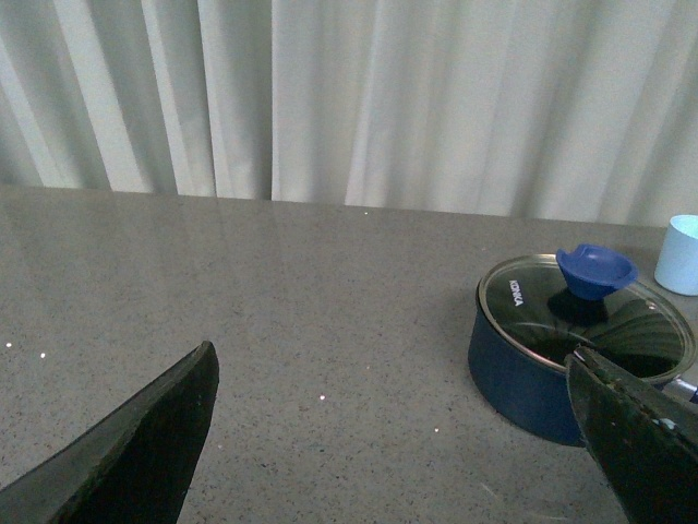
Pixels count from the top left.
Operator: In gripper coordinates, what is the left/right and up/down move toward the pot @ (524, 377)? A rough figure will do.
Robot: 13 cm to the right, 17 cm down
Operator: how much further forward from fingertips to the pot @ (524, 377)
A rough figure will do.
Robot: 17 cm
